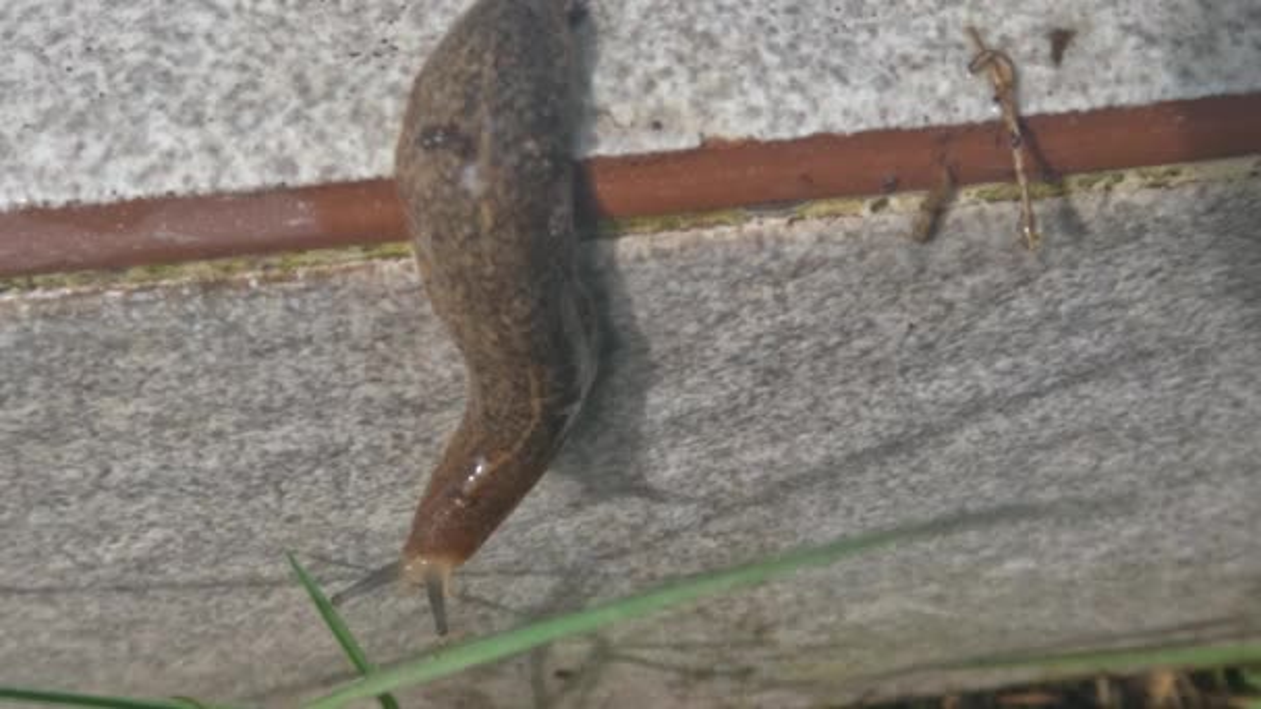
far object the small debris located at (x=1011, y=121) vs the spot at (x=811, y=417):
the spot at (x=811, y=417)
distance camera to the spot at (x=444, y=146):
21.4 cm
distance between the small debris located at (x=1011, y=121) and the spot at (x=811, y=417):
5.4 cm
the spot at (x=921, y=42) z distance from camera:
21.9 cm
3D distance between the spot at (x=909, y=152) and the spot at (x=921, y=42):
1.5 cm
